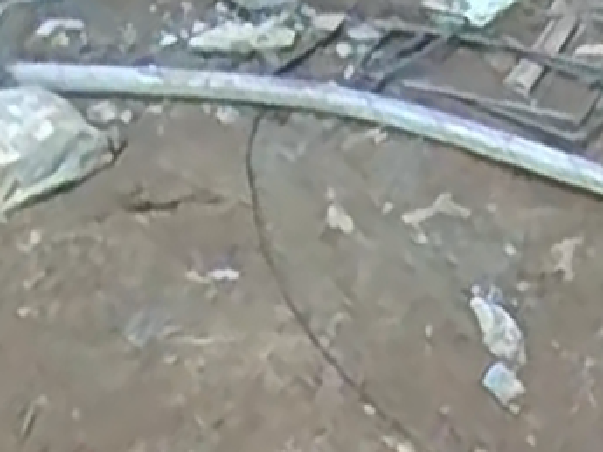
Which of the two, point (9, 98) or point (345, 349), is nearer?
point (345, 349)

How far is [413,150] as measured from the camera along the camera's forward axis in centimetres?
103.1

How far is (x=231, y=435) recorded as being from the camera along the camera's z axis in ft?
2.677

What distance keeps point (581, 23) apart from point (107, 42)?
41.0 centimetres

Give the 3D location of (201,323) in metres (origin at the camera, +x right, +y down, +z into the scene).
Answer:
(-0.066, 0.065, 0.913)

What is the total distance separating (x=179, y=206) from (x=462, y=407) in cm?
26.4

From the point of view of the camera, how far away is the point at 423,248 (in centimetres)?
96.4

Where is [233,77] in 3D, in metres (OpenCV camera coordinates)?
(-0.053, -0.115, 1.073)

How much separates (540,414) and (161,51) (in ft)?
1.578

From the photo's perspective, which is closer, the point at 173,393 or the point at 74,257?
the point at 173,393

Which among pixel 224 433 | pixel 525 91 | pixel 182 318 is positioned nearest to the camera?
pixel 224 433

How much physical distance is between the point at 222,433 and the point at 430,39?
0.485 m

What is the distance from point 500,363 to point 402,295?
8.3 centimetres

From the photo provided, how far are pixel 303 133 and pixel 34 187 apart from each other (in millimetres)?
203

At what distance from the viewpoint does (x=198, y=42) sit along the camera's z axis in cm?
117.2

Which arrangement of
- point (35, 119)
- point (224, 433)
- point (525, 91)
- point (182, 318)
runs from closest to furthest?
point (224, 433) < point (182, 318) < point (35, 119) < point (525, 91)

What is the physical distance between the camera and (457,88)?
1127 mm

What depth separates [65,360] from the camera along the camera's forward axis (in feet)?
2.895

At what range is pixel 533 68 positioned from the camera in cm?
114.5

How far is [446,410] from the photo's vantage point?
0.851 metres

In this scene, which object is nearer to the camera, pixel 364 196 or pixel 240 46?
pixel 364 196

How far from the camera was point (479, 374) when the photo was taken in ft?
2.897

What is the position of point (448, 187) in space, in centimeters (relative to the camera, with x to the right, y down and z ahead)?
(10.8, -2.8, 100.8)
